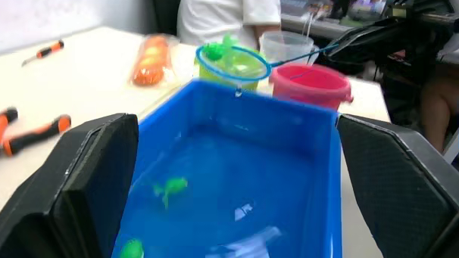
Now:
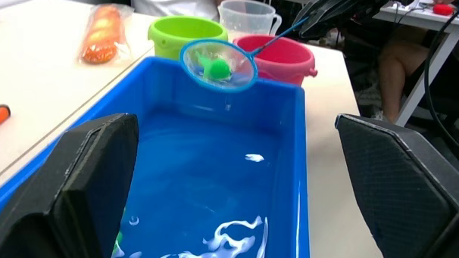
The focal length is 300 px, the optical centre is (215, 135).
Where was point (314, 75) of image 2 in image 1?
[350, 101]
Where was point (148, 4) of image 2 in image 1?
[193, 36]
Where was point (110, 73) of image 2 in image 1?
[158, 94]
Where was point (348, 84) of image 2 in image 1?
[385, 115]
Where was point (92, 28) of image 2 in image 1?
[142, 54]
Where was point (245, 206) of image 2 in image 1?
[278, 220]
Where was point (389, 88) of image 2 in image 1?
[432, 126]
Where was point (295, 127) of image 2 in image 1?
[330, 147]
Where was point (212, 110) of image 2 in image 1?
[250, 131]
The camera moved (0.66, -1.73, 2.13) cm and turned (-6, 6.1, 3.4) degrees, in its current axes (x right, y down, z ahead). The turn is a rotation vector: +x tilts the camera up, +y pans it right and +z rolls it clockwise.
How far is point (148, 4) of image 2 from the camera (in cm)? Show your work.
Same point in image 1: (193, 36)
Lens distortion: small
With the camera's turn undone = (193, 36) rotated by (6, -6.1, -3.4) degrees = (152, 1)
Shift in x = 152 - 148 = 4 px, too small to triangulate
Depth ≈ 93.5 cm
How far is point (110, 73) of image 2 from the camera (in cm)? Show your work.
Same point in image 1: (158, 94)
Lens distortion: small
With the camera's turn undone = (158, 94) rotated by (6, -6.1, -3.4) degrees = (119, 64)
Shift in x = 119 - 110 = 9 px, too small to triangulate
Depth ≈ 48.7 cm
